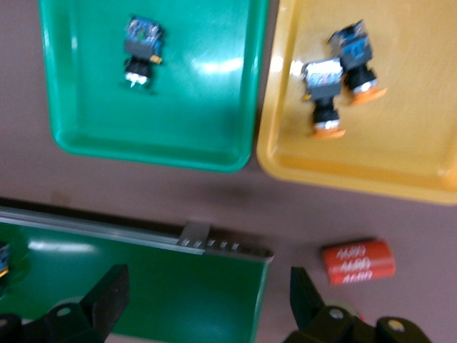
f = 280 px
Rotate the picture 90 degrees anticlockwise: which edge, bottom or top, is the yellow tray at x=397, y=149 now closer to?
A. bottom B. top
B. top
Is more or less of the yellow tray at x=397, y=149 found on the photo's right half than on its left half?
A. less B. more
B. more
